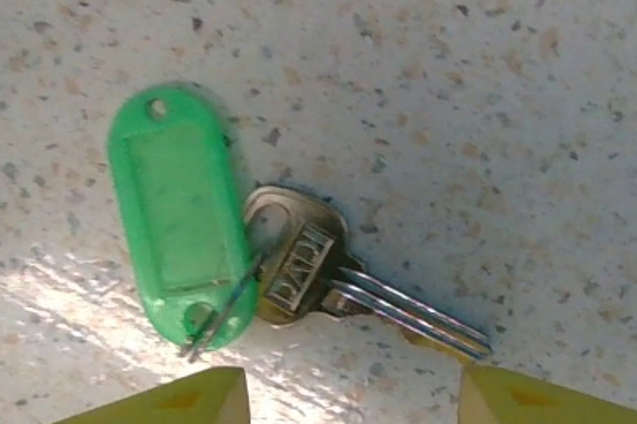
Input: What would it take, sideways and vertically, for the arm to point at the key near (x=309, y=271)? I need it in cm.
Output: left 0.8; up 0.3
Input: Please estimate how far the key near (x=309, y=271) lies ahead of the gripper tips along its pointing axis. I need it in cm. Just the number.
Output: 2.7
